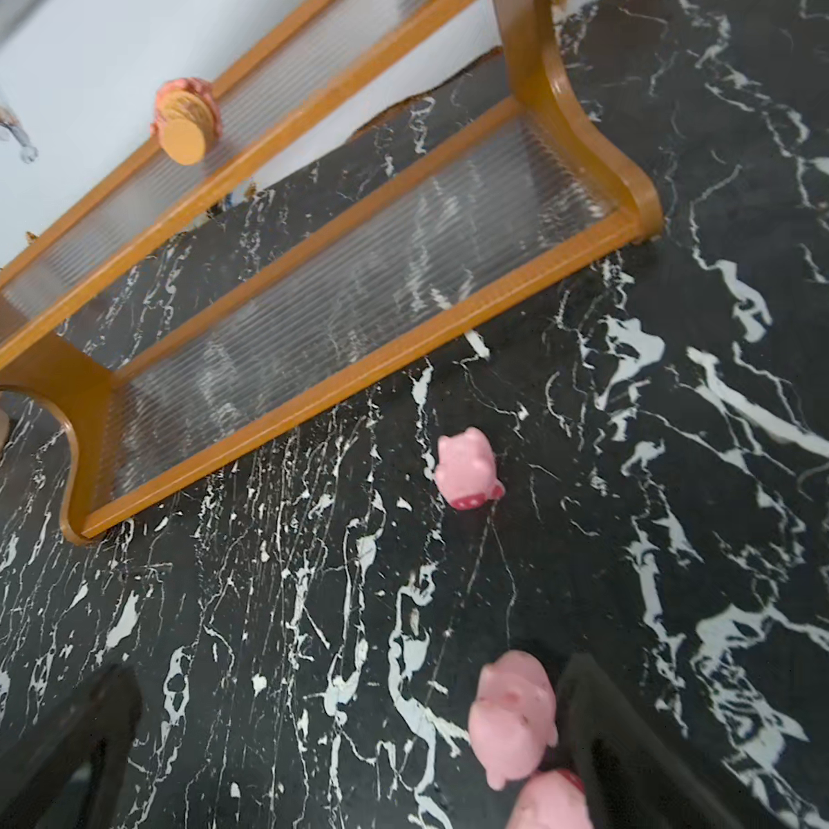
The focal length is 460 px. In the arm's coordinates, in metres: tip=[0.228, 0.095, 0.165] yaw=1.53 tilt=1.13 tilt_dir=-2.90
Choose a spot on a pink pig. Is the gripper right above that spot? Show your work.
Pink pig: pixel (465, 470)
Where the gripper would land: (511, 719)
Error right in the image ≈ -0.006 m
Error up in the image ≈ 0.106 m
Image right, in the arm's axes = (cos(yaw), sin(yaw)) = (cos(1.53), sin(1.53)) = (0.041, 0.999)
Image up, in the arm's axes = (-sin(yaw), cos(yaw)) = (-0.999, 0.041)
Move = error right × image right + error up × image up = -0.006 × (0.041, 0.999) + 0.106 × (-0.999, 0.041) = (-0.106, -0.002) m
New position = tip + move = (0.228, 0.095) + (-0.106, -0.002) = (0.122, 0.093) m
Length of the move = √((-0.106)² + (-0.002)²) = 0.106 m
Lined up (within 0.02 m)? 0.106 ≥ 0.02, so no
